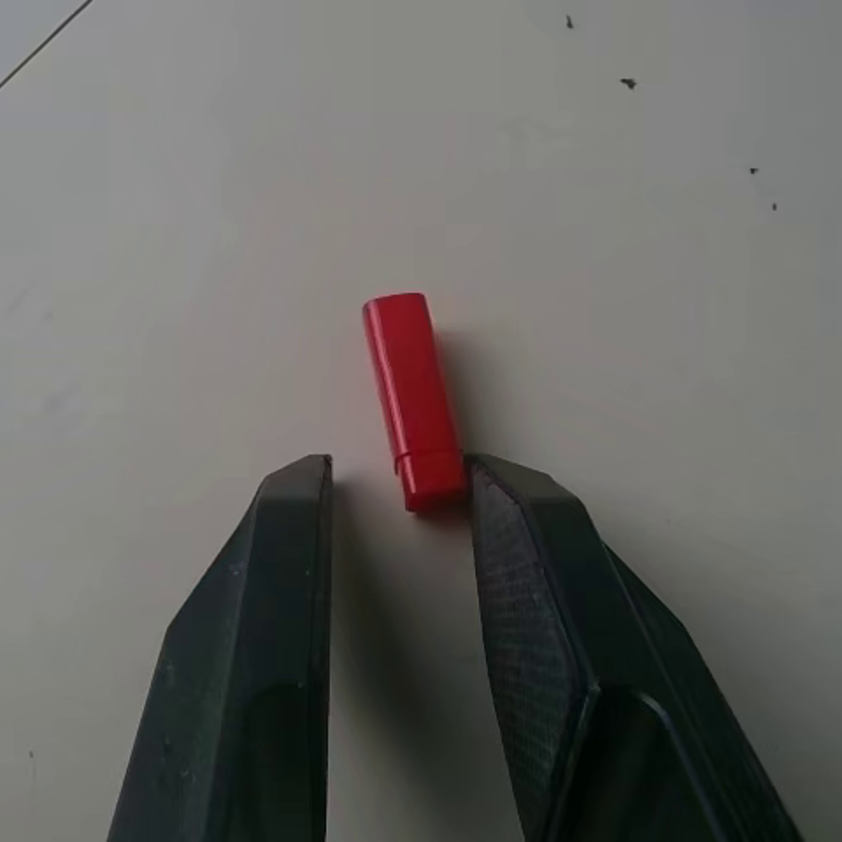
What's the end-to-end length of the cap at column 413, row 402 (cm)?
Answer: 3.2
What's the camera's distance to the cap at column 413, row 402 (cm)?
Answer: 9.8
